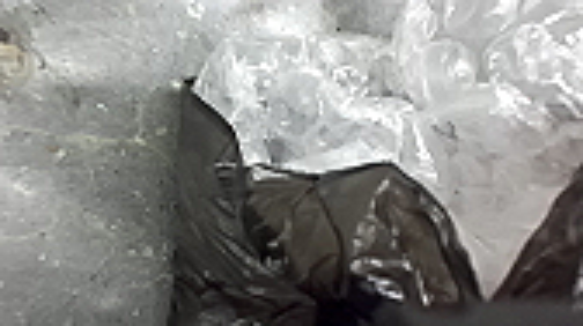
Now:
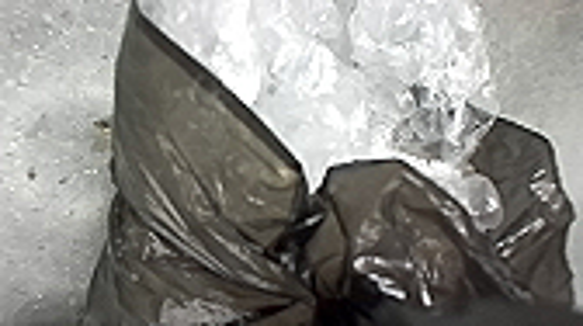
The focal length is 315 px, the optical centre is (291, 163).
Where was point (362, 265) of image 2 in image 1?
moved
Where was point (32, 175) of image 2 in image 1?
out of view
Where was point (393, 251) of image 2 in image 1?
moved
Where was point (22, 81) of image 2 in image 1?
out of view
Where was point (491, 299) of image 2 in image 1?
on the gripper
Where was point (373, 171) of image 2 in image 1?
moved
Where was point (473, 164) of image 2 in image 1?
out of view
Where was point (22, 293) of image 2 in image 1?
out of view
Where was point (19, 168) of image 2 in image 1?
out of view
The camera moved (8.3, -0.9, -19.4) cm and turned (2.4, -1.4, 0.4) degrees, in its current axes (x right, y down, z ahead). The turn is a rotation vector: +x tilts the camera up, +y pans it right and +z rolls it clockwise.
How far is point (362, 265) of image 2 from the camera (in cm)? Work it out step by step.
Match in image 1: it moved, so can't triangulate
Depth ~ 11.2 cm
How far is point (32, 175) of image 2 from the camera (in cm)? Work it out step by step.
Match in image 1: out of view, so can't triangulate
Depth ~ 30.3 cm
